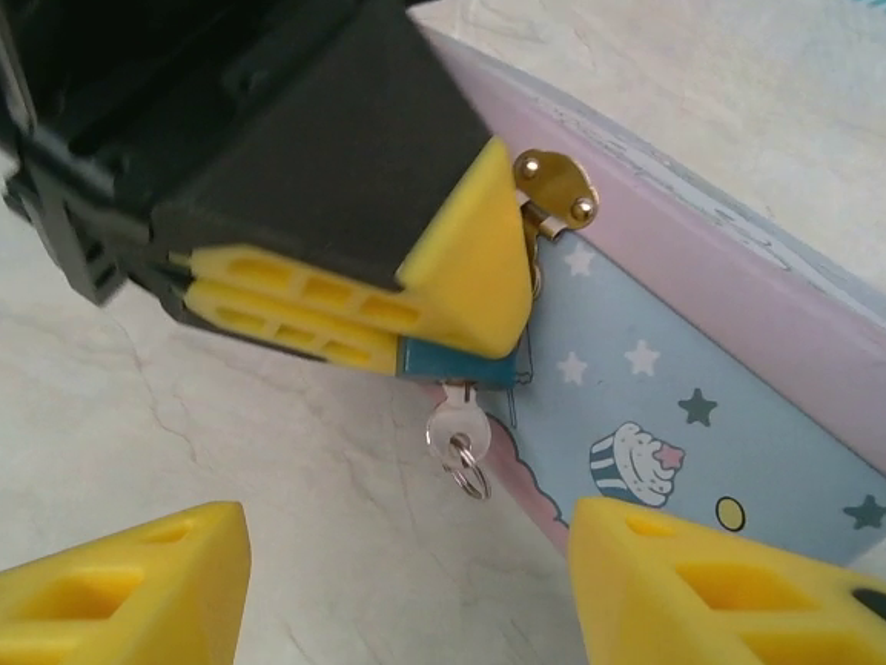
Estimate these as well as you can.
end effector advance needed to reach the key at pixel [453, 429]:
2.9 cm
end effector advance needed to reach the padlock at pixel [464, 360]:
3.6 cm
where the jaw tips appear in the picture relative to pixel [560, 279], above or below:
Below
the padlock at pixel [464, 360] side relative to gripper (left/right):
Right
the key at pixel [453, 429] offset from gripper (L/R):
Right: 0.9 cm
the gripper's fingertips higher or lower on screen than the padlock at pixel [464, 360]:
Lower
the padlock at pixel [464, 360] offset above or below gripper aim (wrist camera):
Up: 0.9 cm
